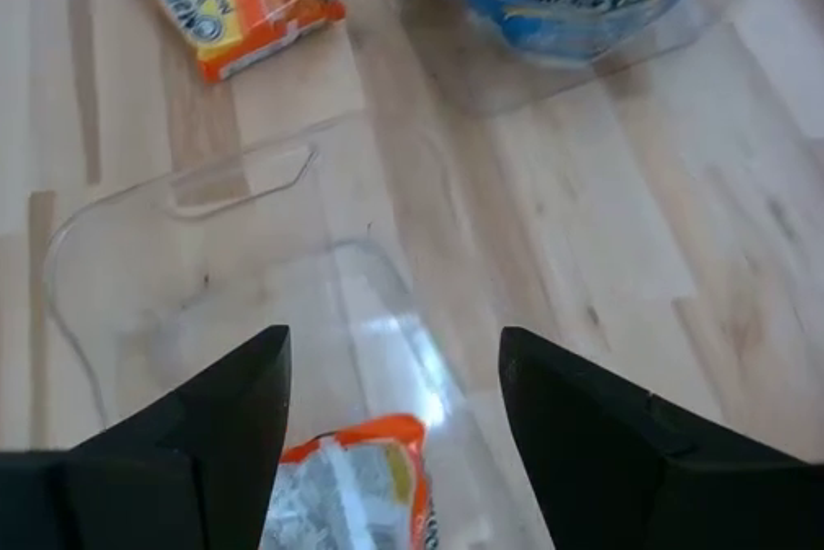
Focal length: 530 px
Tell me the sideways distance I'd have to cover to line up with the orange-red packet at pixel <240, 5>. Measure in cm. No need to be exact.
Left: 9cm
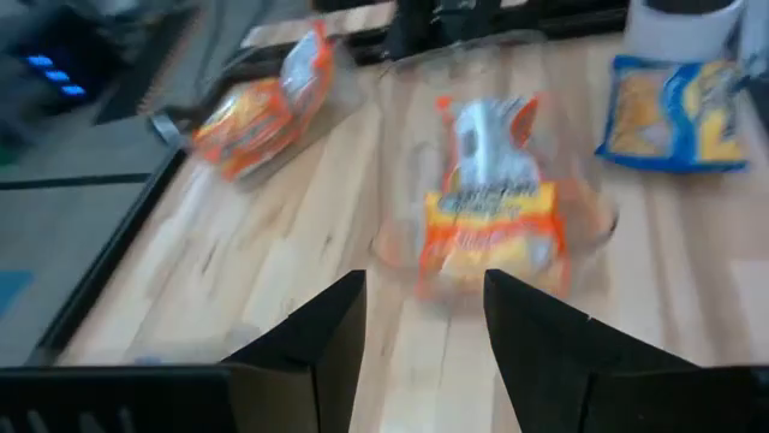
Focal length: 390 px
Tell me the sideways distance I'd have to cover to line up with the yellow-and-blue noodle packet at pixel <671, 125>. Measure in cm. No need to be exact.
Right: 26cm
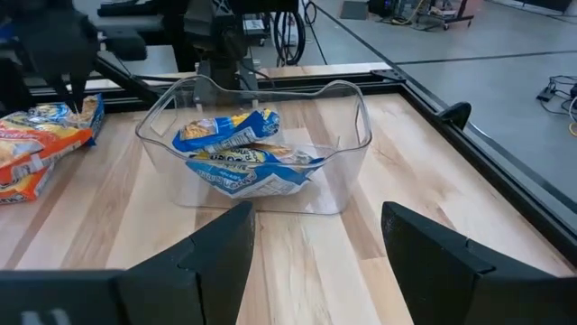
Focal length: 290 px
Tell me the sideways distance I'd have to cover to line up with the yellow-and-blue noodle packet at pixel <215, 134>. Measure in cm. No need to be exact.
Left: 10cm
